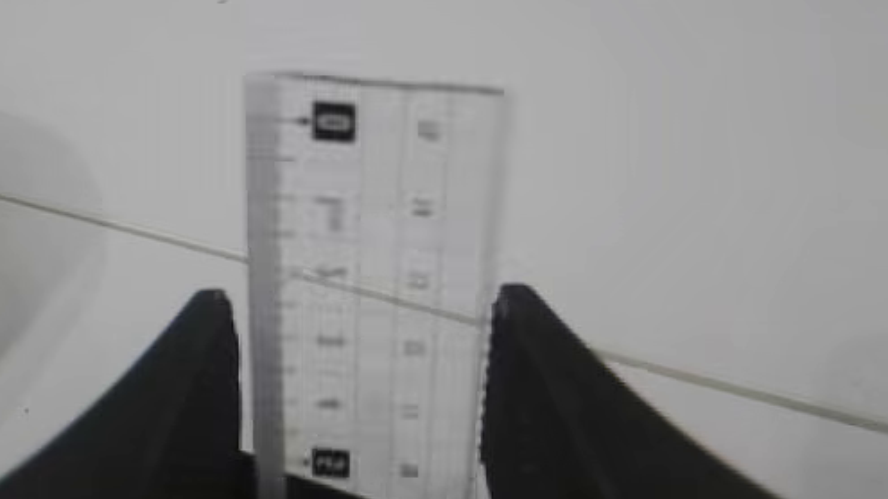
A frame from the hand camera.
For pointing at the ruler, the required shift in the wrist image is up.
